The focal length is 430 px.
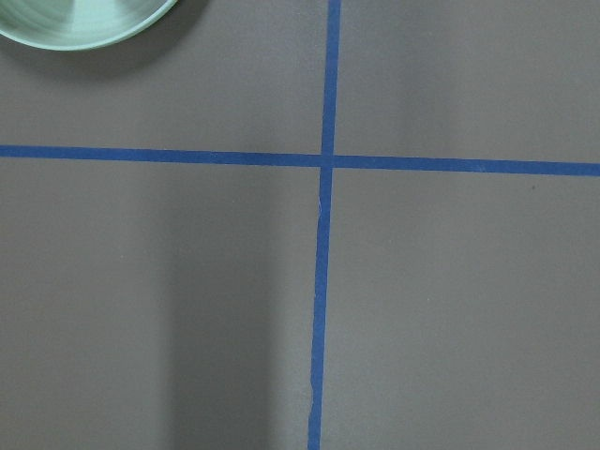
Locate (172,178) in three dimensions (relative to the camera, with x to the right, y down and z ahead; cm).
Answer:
(-10.6, -3.7, 35.9)

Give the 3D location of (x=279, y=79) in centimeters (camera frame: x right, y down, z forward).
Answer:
(-1.7, -11.8, 35.3)

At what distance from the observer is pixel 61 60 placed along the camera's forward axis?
363 mm

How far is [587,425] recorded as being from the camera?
1.122 ft

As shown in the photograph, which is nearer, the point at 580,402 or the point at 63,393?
the point at 580,402

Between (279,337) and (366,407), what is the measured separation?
90 millimetres

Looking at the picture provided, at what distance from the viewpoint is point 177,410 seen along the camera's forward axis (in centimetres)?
36.0

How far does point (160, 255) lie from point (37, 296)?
0.113 meters

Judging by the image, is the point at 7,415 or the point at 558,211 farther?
the point at 7,415

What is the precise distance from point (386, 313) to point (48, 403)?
0.296m

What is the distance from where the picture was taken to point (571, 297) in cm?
34.2

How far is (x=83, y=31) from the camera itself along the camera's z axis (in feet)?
1.146

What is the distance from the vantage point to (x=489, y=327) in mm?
346

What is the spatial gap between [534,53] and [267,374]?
33.5 centimetres

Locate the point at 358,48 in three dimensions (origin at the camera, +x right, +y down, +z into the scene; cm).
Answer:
(4.7, -14.2, 34.9)

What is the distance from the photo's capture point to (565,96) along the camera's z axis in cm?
34.0

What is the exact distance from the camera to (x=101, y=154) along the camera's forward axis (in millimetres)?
361

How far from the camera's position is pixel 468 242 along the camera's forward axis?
0.346 meters

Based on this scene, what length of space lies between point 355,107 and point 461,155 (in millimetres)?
93

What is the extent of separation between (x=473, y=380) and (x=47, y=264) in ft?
1.199
